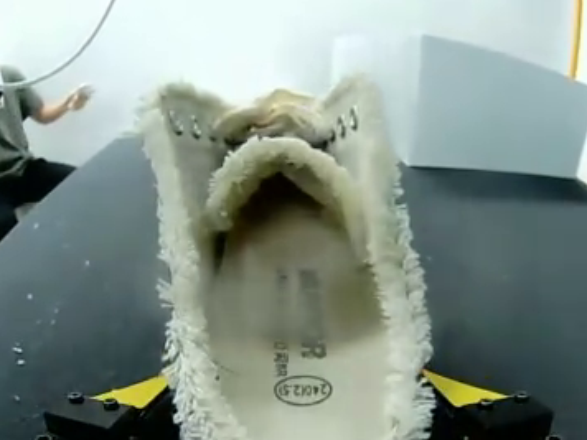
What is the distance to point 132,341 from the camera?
13.7 cm

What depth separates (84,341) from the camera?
13.4 cm

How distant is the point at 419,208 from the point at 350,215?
15.6cm

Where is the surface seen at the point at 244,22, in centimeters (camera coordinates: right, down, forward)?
(-20.7, -84.6, 130.3)

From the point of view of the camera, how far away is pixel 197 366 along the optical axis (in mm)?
75

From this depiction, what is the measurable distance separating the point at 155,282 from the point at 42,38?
5.685 ft

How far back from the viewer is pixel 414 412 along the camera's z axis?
0.225ft

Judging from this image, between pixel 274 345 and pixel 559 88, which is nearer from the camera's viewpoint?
pixel 274 345

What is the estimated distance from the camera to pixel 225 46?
4.420 feet

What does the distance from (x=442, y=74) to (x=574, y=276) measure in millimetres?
224

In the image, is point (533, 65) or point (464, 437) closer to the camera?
point (464, 437)

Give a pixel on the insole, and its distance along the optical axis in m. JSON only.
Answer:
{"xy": [297, 328], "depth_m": 0.121}

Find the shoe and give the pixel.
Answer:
[292, 195]

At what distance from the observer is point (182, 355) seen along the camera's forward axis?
0.077m

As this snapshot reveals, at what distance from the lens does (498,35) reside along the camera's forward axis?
1.229 meters

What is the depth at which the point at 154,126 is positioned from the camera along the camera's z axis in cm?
10.8

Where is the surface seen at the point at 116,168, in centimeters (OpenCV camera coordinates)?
(-19.5, -6.0, 34.7)

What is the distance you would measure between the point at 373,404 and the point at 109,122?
170.5cm

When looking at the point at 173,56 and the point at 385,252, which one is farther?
the point at 173,56
